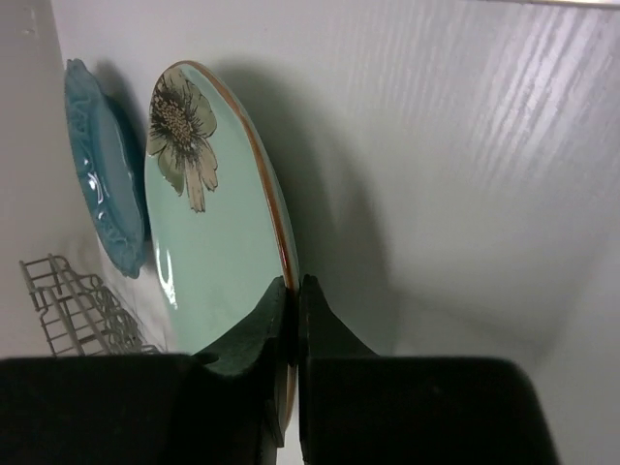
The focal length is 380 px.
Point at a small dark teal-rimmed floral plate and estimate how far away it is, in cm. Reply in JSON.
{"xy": [108, 157], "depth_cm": 37.9}
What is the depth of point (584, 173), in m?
0.094
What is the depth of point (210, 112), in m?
0.188
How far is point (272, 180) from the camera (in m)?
0.139
